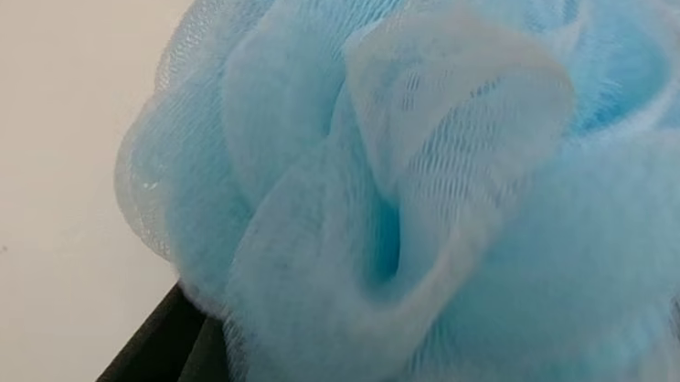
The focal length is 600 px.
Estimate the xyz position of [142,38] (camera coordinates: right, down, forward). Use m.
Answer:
(-0.086, -0.066, 0.281)

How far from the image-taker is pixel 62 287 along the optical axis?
0.688 ft

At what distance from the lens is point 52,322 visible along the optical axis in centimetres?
20.3

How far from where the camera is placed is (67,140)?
246 millimetres

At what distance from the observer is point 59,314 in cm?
20.4

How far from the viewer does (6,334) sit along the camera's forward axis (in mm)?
199

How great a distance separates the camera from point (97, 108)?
0.256m

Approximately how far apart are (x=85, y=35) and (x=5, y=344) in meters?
0.142

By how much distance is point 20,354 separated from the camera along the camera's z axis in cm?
19.6

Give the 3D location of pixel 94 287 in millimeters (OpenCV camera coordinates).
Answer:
(-83, 33, 210)

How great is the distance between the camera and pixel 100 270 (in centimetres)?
21.4

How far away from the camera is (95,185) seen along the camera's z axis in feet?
0.770

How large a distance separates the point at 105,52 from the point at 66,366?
141mm

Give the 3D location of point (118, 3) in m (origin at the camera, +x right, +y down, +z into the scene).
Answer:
(-0.100, -0.085, 0.292)
